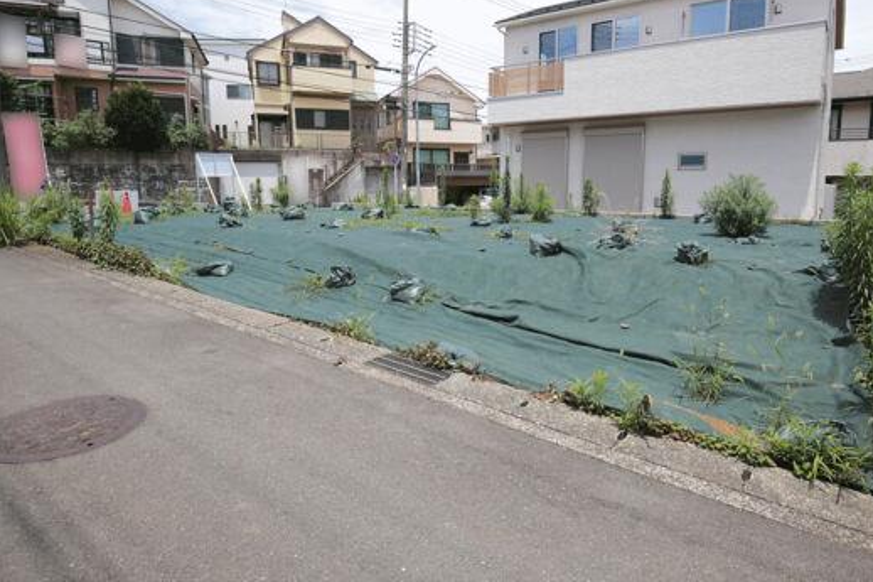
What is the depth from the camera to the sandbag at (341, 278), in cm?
582.8
